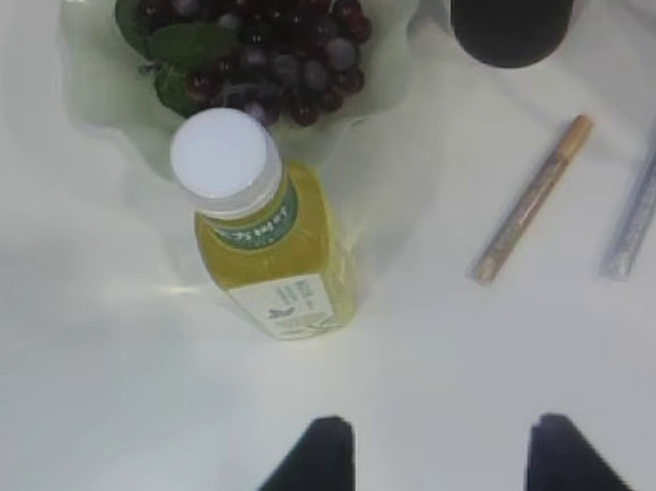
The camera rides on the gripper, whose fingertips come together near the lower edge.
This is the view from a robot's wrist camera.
Input: What advance is still needed to bring the fingertips level with the pen holder @ (x=511, y=12)? Reply in plain English.
Output: The forward offset of the pen holder @ (x=511, y=12) from the gripper's fingertips along the tool axis is 40.7 cm.
Input: How far sideways must you move the gripper to be aligned with the bottle @ (x=269, y=249)? Reply in plain English.
Output: Centering the tool tip on the bottle @ (x=269, y=249) calls for a sideways translation of 7.2 cm to the left.
Input: In the direction the gripper is pointing, how far off is the silver glitter glue pen @ (x=636, y=224)? Reply in plain English.
Output: The silver glitter glue pen @ (x=636, y=224) lies ahead of the gripper tips, along the gripper axis, by 37.8 cm.
Input: Side offset from my fingertips to the silver glitter glue pen @ (x=636, y=224)? Reply in plain English.
Output: The lateral offset of the silver glitter glue pen @ (x=636, y=224) from the gripper fingertips is 12.6 cm to the right.
Input: I'm trying to aim at the pen holder @ (x=511, y=12) — tell me the sideways and up/down shift. Reply in plain English.
Output: In the wrist camera view, aligning the jaws with the pen holder @ (x=511, y=12) takes a move of 4.7 cm to the right and 3.3 cm up.
